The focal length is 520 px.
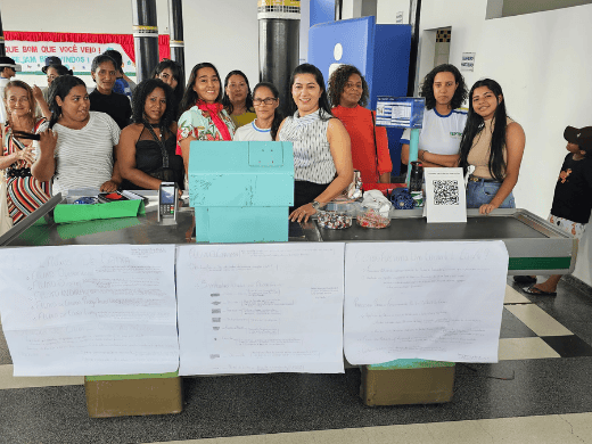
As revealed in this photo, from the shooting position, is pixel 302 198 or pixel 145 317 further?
pixel 302 198

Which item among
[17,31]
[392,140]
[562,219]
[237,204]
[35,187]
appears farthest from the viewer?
[17,31]

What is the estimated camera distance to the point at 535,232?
2343mm

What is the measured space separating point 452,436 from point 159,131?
2.30m

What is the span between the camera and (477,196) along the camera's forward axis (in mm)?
2962

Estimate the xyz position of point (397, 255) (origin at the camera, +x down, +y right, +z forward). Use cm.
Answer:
(14, 41, 212)

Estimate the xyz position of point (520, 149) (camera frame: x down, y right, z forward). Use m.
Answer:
(-0.40, 1.25, 2.91)

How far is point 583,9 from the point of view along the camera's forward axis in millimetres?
3661

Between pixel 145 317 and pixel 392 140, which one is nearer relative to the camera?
pixel 145 317

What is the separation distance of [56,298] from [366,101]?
255 cm

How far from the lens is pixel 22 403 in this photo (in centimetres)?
243

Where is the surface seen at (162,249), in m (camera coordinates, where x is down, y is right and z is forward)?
(0.11, -0.52, 2.02)

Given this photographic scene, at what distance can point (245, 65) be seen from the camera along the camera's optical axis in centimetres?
1427

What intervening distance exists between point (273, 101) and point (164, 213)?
3.10 feet

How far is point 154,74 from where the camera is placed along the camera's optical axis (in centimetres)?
428

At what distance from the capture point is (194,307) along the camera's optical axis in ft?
6.89

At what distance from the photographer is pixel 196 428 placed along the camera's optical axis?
7.46 ft

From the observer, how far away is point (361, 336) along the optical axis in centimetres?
221

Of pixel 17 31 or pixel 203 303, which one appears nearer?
pixel 203 303

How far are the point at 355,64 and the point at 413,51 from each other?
609mm

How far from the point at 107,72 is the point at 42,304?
2283 mm

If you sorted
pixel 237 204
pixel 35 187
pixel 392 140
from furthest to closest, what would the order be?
pixel 392 140
pixel 35 187
pixel 237 204

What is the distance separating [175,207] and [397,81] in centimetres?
382
